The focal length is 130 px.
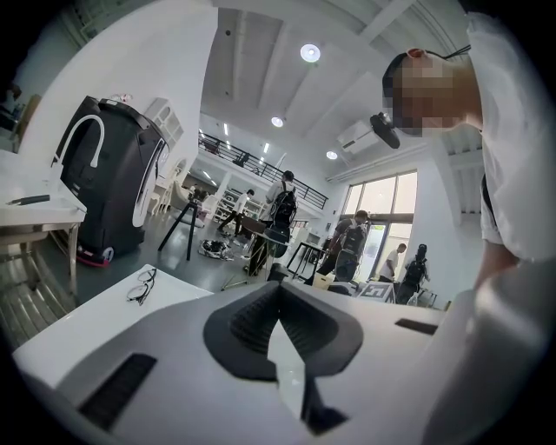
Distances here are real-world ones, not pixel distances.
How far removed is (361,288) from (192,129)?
12.988ft

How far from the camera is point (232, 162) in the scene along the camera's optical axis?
5.75m

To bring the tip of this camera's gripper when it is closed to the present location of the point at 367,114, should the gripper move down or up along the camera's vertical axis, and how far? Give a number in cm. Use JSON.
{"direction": "up", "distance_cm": 381.0}

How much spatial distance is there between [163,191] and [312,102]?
5.76 metres

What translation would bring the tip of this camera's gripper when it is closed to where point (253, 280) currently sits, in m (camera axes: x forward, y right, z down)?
(1.502, -0.327, 0.738)

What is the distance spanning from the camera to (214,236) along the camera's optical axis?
2.96 metres

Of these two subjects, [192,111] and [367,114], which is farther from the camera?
[367,114]

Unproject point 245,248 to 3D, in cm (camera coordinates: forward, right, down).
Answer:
(310.6, -78.6, 68.9)

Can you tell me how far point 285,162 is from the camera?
290.08 inches

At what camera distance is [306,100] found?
4.03 m

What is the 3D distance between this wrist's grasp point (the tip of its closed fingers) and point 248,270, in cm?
186.7

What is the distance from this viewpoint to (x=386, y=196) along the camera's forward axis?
12.923 ft

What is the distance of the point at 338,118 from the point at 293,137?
2442mm

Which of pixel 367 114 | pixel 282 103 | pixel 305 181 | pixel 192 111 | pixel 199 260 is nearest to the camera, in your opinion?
pixel 199 260

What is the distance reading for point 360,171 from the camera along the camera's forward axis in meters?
4.99

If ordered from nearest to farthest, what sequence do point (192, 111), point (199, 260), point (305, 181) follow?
1. point (199, 260)
2. point (192, 111)
3. point (305, 181)

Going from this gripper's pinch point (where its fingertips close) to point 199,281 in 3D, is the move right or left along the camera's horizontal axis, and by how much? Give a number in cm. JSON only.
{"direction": "left", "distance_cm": 76.0}

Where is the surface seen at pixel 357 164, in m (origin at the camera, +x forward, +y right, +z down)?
(5.056, 3.546, -2.459)

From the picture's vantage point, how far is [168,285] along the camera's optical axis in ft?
0.87

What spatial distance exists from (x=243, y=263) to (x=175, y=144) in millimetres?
2862

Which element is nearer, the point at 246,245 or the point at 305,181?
the point at 246,245

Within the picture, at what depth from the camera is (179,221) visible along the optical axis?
1205 millimetres

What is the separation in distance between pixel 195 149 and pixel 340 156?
5.93 m

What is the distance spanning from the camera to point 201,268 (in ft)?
4.39

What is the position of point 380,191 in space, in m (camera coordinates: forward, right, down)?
(4.223, 3.966, -1.088)

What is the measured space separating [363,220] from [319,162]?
5837 mm
